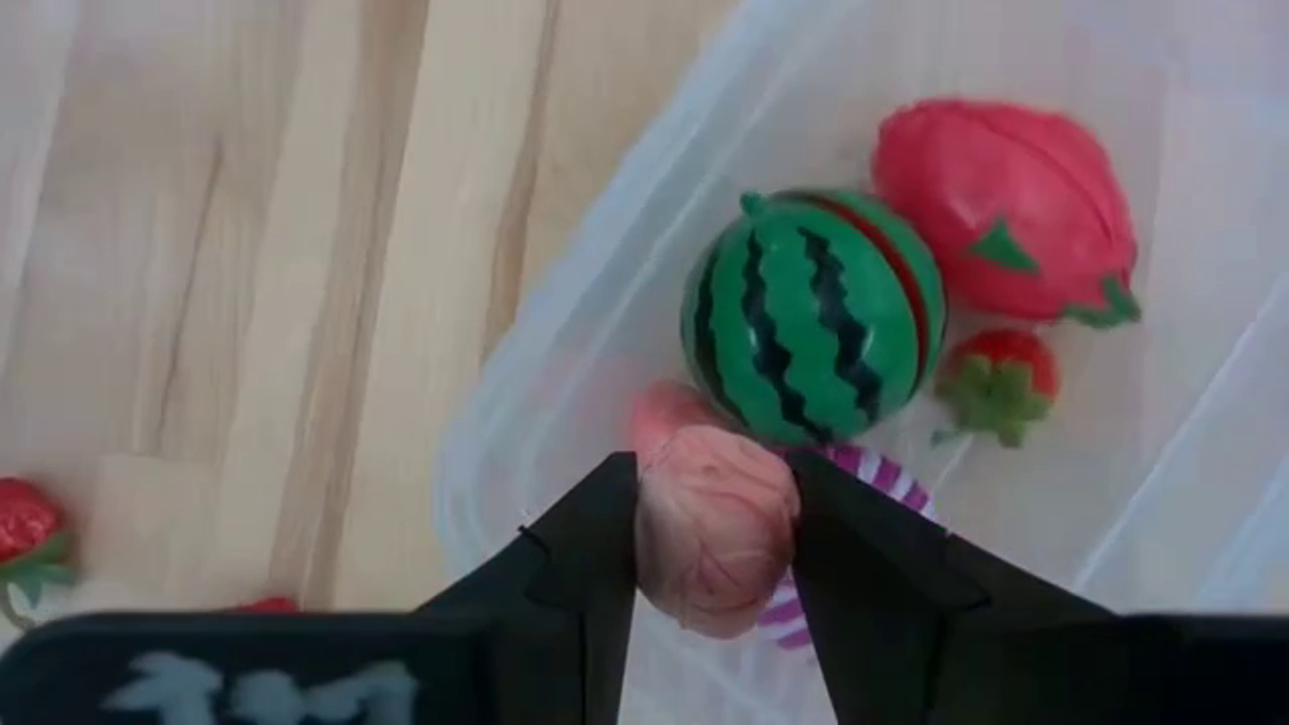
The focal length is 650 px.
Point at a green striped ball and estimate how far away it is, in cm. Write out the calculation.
Position in the image: (814, 313)
Edge pixels: (681, 317), (945, 317)
Span in pixels = 945 - 681 = 264 px
Physical span ~ 5.9 cm
Distance from the camera = focal length * physical span / span in pixels = 650 * 5.9 / 264 = 14.5 cm
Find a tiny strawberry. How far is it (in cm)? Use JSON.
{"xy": [995, 383], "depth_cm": 16.8}
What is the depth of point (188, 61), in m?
0.23
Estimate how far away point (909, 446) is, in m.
0.19
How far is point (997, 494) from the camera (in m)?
0.18
